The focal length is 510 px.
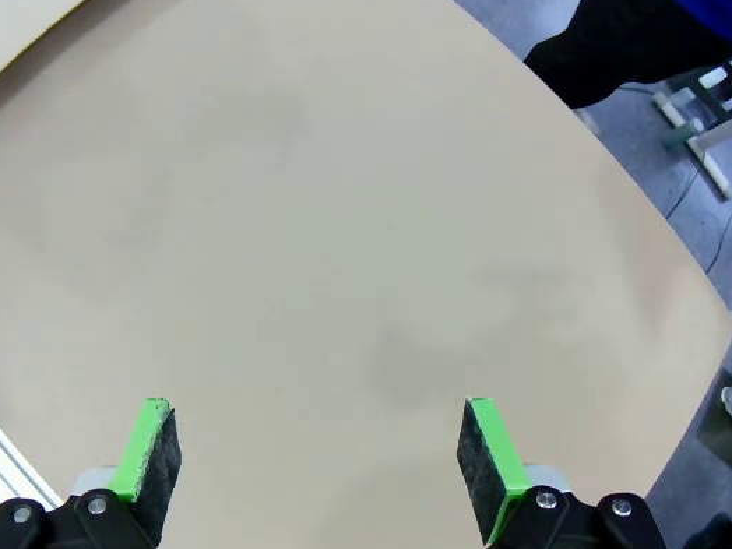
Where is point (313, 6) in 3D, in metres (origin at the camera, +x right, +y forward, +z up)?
(-0.049, 0.435, 0.256)

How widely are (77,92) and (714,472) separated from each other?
207.8 centimetres

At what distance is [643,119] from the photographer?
1622 millimetres

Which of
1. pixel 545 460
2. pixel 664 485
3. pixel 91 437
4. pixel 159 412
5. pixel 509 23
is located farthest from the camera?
pixel 509 23

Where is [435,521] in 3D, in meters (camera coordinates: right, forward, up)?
(0.060, 0.393, -0.210)

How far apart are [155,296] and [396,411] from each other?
8.37 inches

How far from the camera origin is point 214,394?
37.7 centimetres

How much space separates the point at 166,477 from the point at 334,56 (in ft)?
1.320

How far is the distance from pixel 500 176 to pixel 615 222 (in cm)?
13.7

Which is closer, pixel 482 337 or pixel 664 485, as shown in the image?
pixel 482 337

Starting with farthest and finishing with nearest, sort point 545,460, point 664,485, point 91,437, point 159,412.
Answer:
point 664,485 > point 545,460 > point 91,437 > point 159,412

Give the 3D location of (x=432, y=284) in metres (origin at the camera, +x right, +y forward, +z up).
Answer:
(0.056, 0.424, -0.008)

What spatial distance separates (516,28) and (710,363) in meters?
1.480

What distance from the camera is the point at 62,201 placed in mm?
365

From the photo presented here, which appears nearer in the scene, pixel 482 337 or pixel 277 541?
pixel 277 541

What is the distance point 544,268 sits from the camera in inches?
17.63

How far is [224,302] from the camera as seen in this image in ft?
1.278

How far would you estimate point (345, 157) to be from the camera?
1.399ft

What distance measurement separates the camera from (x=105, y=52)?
389mm

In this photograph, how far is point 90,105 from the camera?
381mm

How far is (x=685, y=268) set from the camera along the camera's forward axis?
19.22 inches

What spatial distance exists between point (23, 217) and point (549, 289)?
47.5 centimetres

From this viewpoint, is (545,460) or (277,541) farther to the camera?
(545,460)
